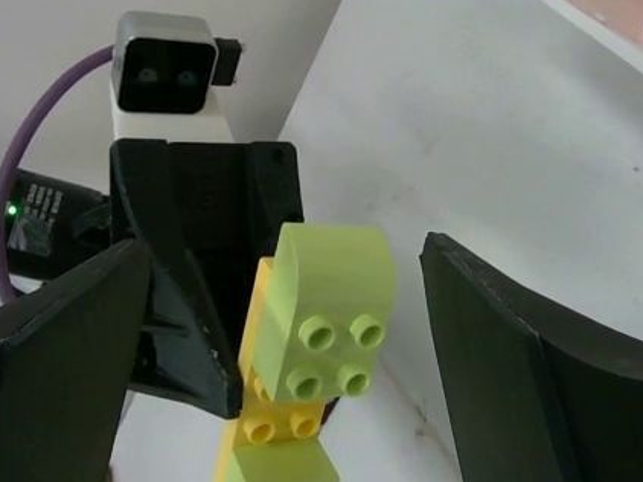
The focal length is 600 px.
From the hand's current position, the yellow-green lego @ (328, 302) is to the right.
